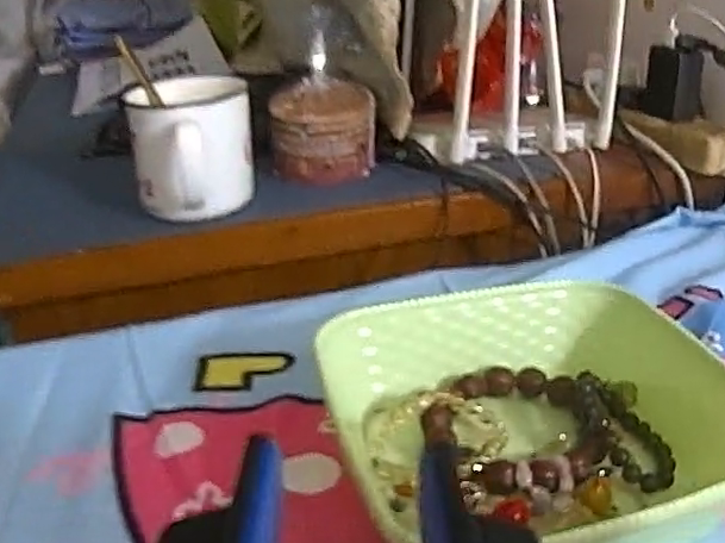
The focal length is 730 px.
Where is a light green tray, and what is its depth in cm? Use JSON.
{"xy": [718, 393], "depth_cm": 29.6}
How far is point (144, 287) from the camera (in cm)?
49.8
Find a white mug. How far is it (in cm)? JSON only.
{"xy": [188, 143], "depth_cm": 47.0}
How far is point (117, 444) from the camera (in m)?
0.35
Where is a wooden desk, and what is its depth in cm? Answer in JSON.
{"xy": [218, 244], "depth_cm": 50.1}
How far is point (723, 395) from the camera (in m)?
0.29
